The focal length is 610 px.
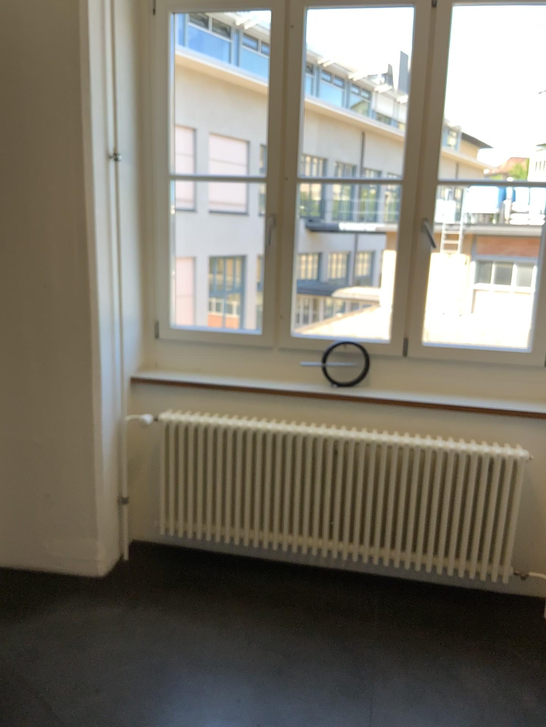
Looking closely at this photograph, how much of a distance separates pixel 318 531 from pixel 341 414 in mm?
542

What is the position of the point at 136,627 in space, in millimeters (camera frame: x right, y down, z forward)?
(-546, 1100, 2479)

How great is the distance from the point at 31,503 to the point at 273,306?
1.44m

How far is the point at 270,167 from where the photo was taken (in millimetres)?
2857

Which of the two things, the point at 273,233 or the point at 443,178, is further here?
the point at 273,233

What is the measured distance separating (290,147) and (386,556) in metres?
1.92

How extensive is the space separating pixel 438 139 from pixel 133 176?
4.60ft

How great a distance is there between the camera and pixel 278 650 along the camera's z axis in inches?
93.3

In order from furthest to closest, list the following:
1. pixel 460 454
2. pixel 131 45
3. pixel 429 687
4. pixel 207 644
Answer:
1. pixel 131 45
2. pixel 460 454
3. pixel 207 644
4. pixel 429 687

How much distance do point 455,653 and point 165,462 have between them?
1.49 metres

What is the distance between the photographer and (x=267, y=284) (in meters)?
2.96

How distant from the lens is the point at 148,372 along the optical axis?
3.14m

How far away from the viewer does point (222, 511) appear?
288 cm

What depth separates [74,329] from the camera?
2609 mm

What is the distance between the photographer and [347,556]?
2865 millimetres

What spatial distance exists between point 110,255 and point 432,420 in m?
1.59

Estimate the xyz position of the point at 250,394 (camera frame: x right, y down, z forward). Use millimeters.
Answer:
(-103, 188, 2932)

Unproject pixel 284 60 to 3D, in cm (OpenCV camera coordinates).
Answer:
(6, -132, 273)

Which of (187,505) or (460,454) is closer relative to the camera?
(460,454)

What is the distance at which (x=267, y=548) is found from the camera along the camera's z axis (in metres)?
2.91

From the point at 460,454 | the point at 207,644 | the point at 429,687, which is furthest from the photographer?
the point at 460,454

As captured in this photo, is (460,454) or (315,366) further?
(315,366)

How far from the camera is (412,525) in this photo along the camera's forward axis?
270 centimetres
